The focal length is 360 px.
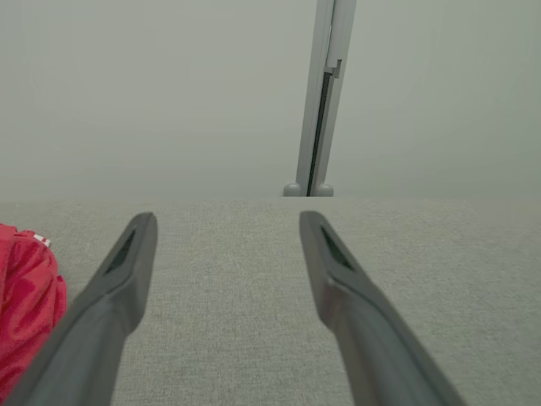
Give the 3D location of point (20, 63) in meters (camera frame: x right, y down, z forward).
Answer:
(-0.451, -0.253, 0.601)

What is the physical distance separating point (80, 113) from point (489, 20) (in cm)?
79.9

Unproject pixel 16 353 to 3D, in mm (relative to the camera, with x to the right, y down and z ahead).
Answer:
(-138, 83, 183)

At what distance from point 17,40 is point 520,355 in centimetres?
79.9

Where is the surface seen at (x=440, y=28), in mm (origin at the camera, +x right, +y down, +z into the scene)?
(320, -330, 692)

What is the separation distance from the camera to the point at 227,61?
26.05 inches

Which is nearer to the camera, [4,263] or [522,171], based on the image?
[4,263]

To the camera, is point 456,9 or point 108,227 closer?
point 108,227

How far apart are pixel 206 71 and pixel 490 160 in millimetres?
654

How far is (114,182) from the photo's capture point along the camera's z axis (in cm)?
73.6

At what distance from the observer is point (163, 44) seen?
63.0 cm

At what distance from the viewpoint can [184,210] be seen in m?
0.409

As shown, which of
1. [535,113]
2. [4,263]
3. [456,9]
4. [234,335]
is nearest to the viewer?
[4,263]

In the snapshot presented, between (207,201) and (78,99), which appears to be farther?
(78,99)

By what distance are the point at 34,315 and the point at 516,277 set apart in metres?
0.387

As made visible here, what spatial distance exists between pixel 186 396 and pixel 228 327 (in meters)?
0.056

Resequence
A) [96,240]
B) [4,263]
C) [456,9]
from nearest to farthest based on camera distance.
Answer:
[4,263] < [96,240] < [456,9]

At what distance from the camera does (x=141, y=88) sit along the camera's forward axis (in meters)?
0.658

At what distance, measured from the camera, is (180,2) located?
0.603m

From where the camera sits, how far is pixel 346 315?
7.5 centimetres

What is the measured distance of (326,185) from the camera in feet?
2.663

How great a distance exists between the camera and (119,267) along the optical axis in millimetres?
83

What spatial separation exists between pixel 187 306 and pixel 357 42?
60.9 cm
